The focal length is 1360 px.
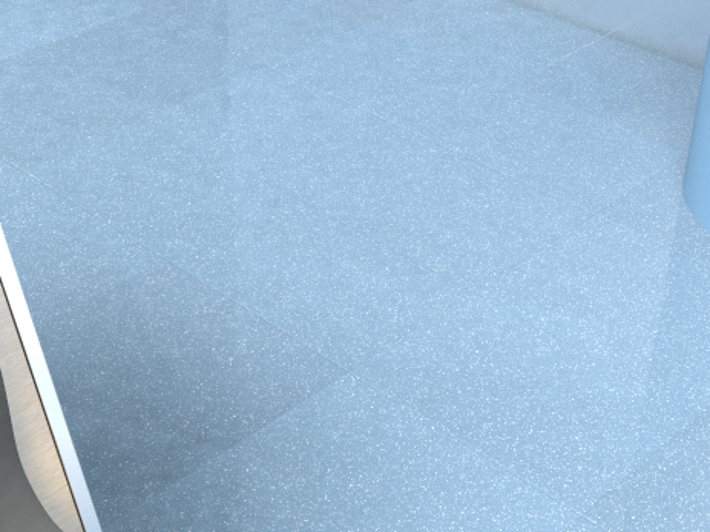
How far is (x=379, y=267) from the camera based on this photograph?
265 cm

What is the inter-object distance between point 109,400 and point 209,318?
11.2 inches

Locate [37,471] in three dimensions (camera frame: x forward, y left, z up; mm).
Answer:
(1581, 371, -240)

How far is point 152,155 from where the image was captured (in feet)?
9.82

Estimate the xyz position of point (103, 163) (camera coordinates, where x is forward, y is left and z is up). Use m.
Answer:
(2.96, 0.55, 0.23)

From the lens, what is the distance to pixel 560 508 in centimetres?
211

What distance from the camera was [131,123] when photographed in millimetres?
3114

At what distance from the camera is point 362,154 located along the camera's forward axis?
302cm

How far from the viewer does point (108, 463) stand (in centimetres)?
217

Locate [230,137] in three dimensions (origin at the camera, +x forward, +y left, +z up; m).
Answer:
(3.07, 0.28, 0.29)

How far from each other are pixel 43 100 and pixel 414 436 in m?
1.44

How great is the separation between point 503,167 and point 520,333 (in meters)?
0.60

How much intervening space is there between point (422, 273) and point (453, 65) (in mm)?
933

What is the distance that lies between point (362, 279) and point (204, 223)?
0.37 metres

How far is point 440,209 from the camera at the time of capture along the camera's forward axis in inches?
112

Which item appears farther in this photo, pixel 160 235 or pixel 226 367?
pixel 160 235

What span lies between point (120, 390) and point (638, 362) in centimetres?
91

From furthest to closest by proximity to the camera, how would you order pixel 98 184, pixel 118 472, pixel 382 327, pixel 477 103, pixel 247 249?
pixel 477 103, pixel 98 184, pixel 247 249, pixel 382 327, pixel 118 472

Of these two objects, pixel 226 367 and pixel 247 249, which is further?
pixel 247 249

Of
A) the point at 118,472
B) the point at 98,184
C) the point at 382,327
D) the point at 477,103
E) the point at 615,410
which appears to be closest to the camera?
the point at 118,472

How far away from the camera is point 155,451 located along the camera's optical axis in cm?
219

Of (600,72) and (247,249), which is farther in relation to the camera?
(600,72)

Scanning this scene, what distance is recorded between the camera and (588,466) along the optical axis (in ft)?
7.20
